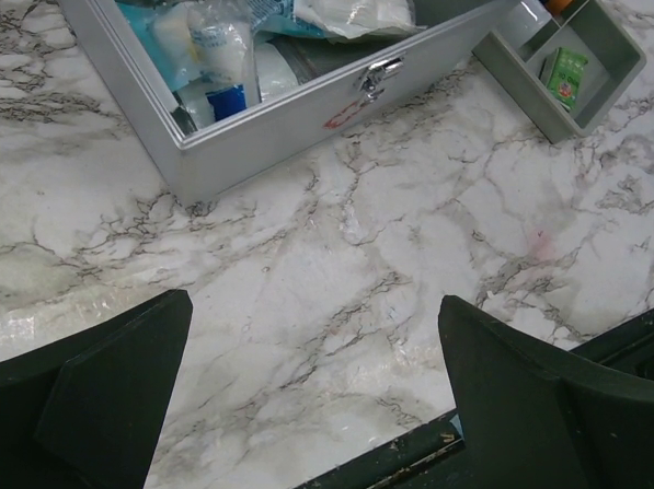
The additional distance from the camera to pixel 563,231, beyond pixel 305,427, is 0.104 metres.
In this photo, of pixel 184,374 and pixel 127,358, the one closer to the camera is pixel 127,358.
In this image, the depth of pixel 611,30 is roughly 0.435 metres.
